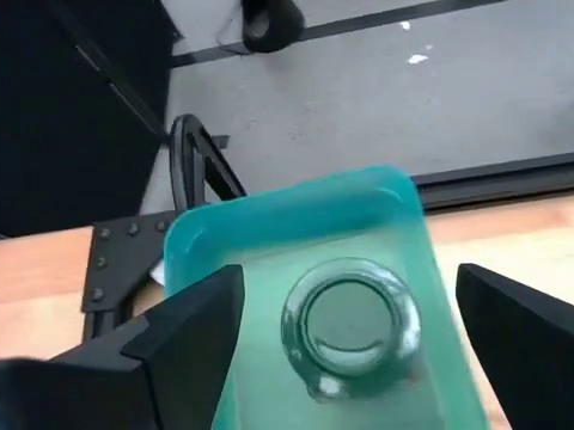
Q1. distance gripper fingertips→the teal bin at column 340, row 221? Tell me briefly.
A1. Estimated at 10.6 cm.

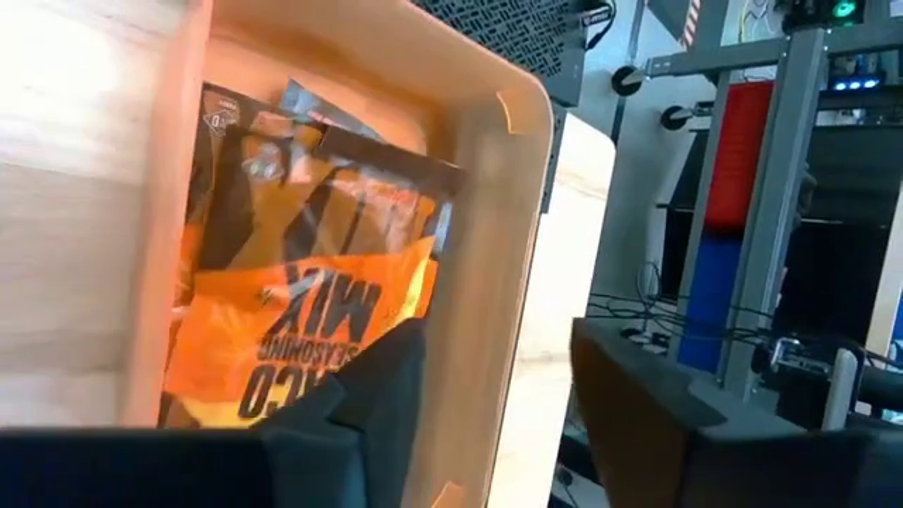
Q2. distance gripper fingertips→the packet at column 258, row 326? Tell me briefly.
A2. Estimated at 6.8 cm.

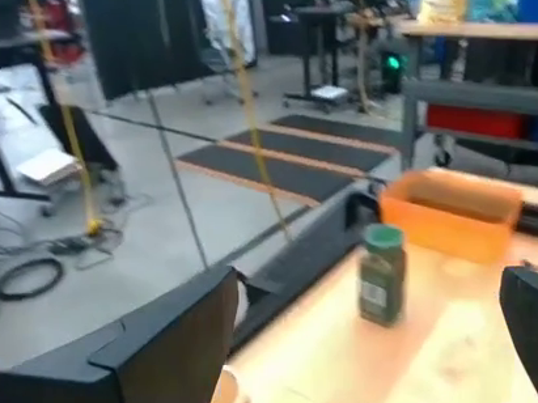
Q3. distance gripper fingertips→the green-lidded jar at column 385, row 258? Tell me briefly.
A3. Estimated at 33.8 cm.

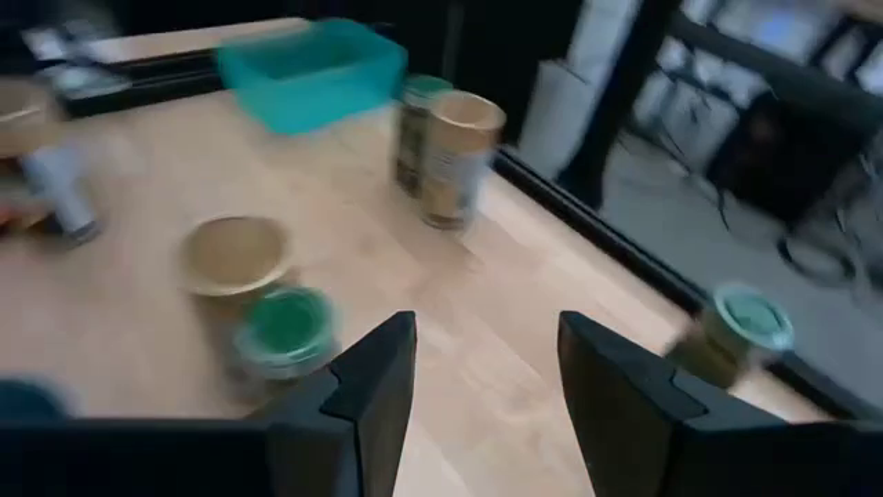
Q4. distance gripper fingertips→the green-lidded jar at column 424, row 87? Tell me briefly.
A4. Estimated at 33.2 cm.

